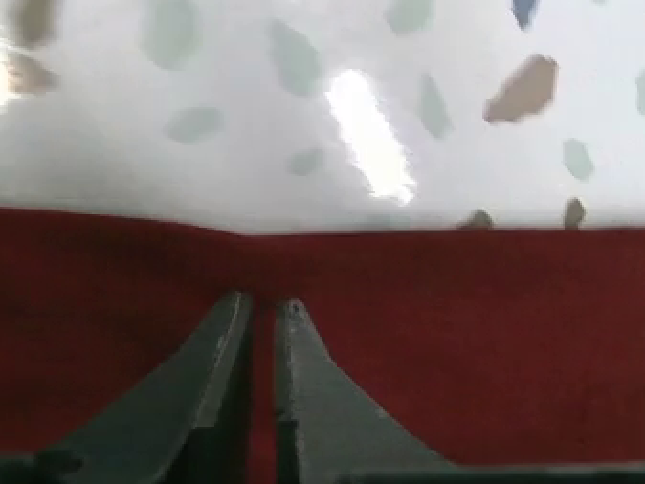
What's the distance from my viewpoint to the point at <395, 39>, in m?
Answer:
~0.163 meters
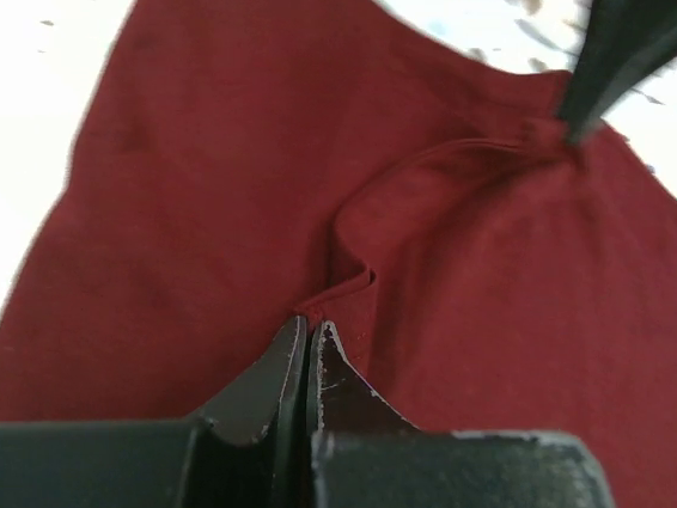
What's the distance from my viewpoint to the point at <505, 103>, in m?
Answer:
~0.248 meters
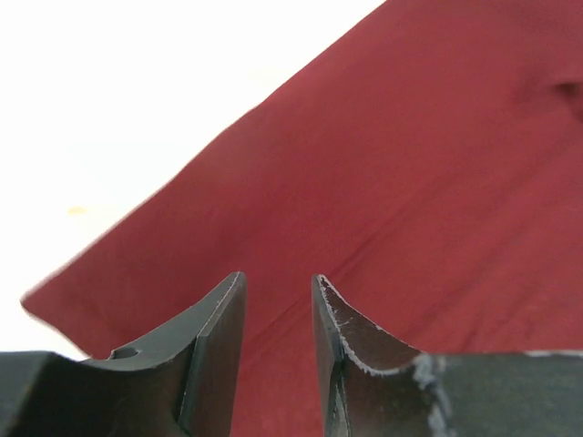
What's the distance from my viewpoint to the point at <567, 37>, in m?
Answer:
~0.251 meters
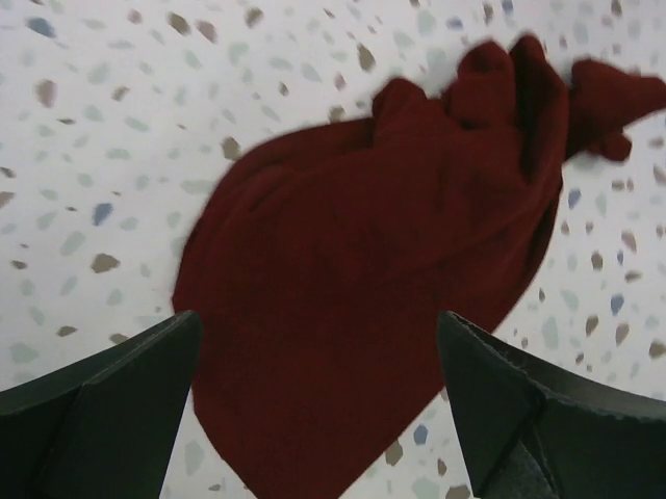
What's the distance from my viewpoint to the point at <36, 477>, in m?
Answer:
~0.067 meters
